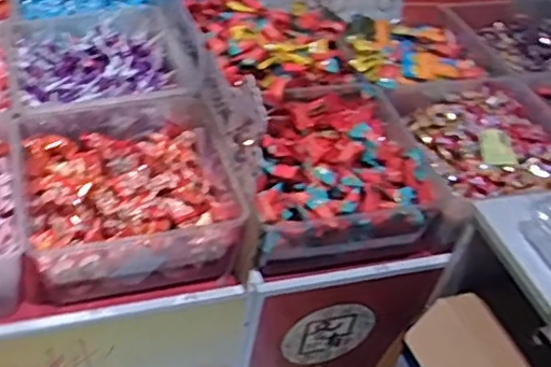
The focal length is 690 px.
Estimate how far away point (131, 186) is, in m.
0.98
